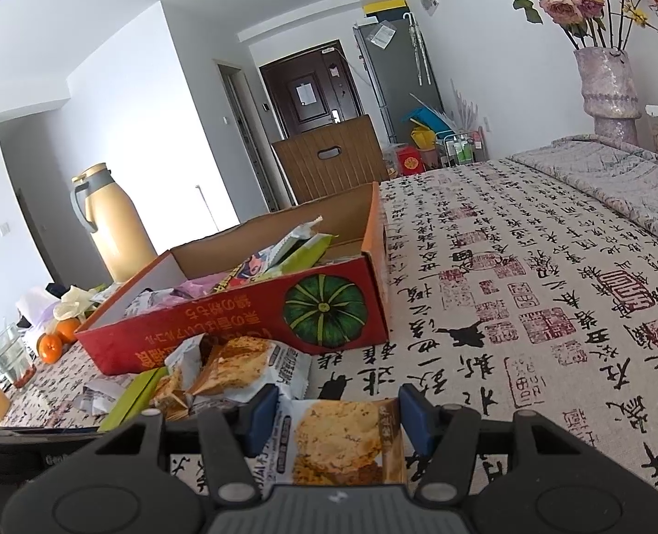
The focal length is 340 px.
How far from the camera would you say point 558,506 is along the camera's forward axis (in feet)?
0.127

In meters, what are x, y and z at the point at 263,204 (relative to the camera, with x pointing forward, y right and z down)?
(3.611, -0.694, -0.678)

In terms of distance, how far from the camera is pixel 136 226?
2.489 feet

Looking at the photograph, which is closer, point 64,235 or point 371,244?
point 371,244

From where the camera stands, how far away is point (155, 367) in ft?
0.953

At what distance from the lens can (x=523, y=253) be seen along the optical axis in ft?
0.937

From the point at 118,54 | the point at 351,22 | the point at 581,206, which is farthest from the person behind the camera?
the point at 351,22

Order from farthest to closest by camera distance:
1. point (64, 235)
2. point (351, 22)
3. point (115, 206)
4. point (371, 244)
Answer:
1. point (351, 22)
2. point (64, 235)
3. point (115, 206)
4. point (371, 244)

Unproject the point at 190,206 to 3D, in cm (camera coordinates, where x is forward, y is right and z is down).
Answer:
(292.6, -124.8, -57.2)

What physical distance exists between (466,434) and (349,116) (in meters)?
4.917

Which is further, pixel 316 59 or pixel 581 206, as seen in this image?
pixel 316 59

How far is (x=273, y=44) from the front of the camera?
4069 mm

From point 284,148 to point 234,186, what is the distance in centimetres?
192.6

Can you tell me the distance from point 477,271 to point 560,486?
10.34 inches

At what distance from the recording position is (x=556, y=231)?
30.8cm

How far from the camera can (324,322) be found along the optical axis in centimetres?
23.6

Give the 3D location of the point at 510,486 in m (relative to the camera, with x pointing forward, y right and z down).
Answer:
(0.047, 0.034, 0.039)

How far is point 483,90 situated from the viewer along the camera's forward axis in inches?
61.43

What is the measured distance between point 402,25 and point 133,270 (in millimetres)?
2977

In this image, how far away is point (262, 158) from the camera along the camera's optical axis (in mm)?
3933

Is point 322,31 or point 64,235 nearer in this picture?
point 64,235

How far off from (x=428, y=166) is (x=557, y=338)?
6.947ft

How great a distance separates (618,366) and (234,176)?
10.715ft
